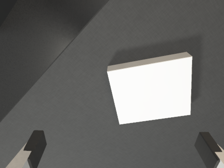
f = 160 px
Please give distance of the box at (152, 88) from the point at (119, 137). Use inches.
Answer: 6
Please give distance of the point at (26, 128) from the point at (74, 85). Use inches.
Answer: 7
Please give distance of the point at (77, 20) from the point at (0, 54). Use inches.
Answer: 21
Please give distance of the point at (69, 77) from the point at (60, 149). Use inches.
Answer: 8
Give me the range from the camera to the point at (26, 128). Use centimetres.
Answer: 38
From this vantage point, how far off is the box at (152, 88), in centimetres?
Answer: 29
